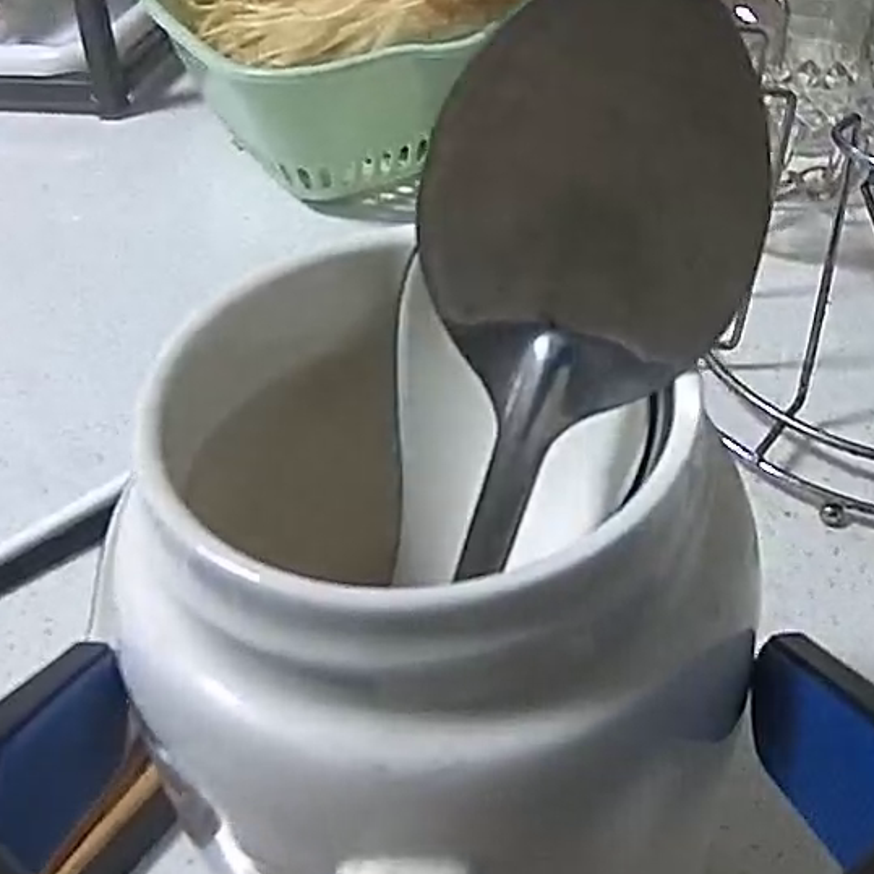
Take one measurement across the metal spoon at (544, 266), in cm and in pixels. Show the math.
Actual size: about 3.5 cm
Endpoints: (424, 280), (763, 242)
Size in pixels = sqrt((763 - 424)^2 + (280 - 242)^2) = 341 px
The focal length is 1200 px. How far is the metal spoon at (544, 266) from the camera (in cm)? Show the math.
Distance from the camera = focal length * actual size / size in pixels = 1200 * 3.5 / 341 = 12.3 cm
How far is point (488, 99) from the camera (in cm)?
11.5
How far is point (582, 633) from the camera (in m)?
0.107
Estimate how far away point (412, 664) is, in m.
0.104
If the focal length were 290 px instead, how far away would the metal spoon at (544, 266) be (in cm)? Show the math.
Distance from the camera = focal length * actual size / size in pixels = 290 * 3.5 / 341 = 3.0 cm
